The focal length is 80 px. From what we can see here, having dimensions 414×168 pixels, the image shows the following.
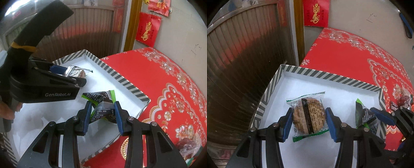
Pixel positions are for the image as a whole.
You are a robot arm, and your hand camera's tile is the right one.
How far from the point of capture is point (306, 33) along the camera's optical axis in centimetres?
51.8

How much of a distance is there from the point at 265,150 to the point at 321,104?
13.0 centimetres

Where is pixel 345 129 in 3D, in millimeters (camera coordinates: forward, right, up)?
(67, 37, -41)

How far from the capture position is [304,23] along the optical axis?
43.1cm

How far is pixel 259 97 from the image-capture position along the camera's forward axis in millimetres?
348

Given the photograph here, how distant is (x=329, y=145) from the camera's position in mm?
103

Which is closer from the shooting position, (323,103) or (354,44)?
(323,103)

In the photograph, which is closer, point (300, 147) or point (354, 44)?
point (300, 147)

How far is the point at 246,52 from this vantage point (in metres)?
0.200

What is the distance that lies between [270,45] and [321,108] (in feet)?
1.259

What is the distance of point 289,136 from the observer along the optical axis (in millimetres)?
111

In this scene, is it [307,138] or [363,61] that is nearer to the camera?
[307,138]

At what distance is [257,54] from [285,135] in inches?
13.04

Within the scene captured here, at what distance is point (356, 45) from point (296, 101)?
0.370 metres

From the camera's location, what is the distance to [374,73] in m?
0.196

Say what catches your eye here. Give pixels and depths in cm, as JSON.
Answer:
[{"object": "wrapped biscuit", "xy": [309, 115], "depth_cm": 10.4}]

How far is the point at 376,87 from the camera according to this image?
0.398 feet

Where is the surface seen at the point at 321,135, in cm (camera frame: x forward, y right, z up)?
(11.3, 1.9, -7.6)
